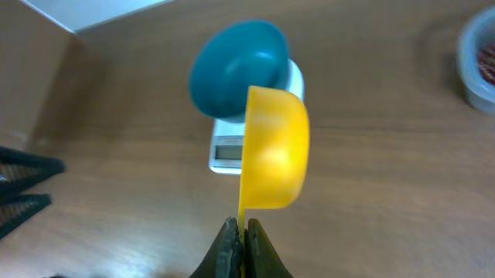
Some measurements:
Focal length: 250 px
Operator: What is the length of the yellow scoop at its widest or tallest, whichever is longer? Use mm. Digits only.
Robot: 52
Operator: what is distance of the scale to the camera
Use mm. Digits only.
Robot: 441
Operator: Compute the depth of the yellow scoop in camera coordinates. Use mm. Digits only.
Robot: 99
